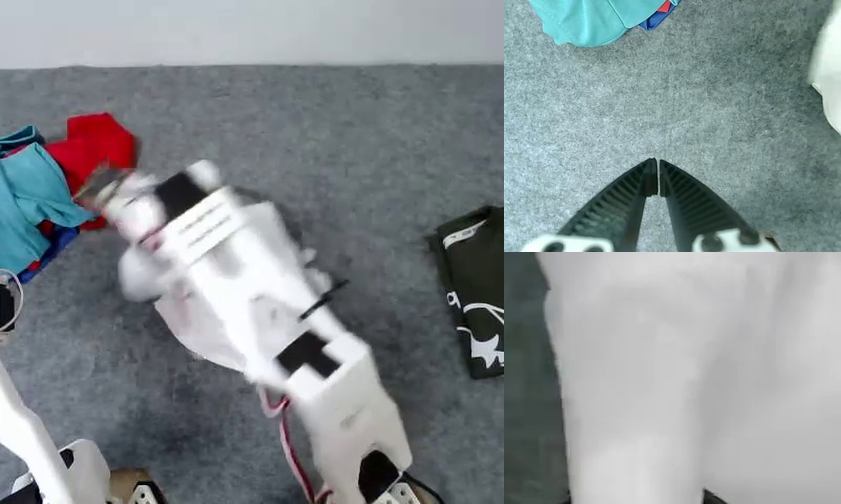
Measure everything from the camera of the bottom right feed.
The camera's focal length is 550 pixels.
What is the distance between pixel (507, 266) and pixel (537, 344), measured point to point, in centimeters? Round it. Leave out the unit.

3

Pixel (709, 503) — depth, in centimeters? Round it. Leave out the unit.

12

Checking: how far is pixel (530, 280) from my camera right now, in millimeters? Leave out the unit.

179

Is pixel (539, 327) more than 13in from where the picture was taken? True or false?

False

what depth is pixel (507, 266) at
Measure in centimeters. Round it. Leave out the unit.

18

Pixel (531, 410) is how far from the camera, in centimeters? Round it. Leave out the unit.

19

